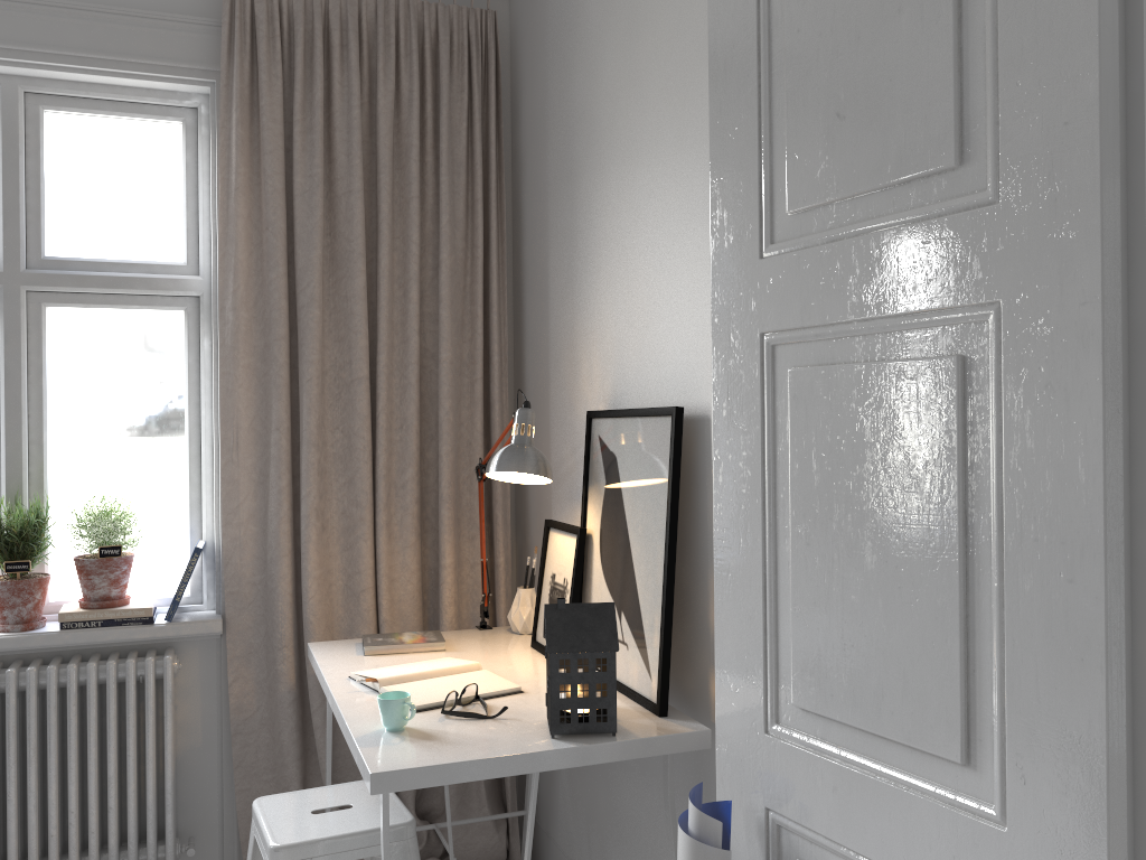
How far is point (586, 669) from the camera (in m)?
1.83
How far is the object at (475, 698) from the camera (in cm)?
199.8
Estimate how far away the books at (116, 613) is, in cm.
276.6
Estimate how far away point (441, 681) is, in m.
2.20
